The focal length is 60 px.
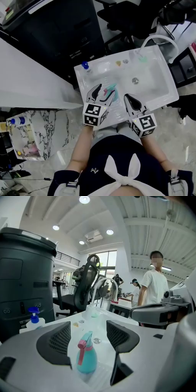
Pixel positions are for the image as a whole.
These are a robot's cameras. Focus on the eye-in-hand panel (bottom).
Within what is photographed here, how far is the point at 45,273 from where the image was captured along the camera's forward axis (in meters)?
0.30

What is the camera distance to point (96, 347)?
33.8 centimetres

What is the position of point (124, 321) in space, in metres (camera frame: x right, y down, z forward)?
(0.241, 0.246, 0.481)

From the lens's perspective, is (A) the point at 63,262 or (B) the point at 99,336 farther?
(A) the point at 63,262

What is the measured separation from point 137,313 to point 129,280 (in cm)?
472.5

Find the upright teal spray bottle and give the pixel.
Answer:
(86, 358)

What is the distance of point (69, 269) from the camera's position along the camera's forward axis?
5189mm

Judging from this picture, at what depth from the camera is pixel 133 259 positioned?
2802 mm

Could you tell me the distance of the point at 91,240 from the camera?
4263 millimetres

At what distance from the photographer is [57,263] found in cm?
390.4

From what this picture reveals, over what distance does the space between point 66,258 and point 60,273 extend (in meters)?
1.62

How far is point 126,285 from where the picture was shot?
166.53 inches

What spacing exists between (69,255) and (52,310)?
6.16m

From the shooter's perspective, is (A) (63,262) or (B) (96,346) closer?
(B) (96,346)

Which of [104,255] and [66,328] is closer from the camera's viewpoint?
[66,328]

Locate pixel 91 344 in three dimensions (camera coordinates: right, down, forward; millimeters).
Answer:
(-14, 140, 128)

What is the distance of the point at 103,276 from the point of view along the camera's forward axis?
1.15m

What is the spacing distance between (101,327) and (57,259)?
18.995 feet
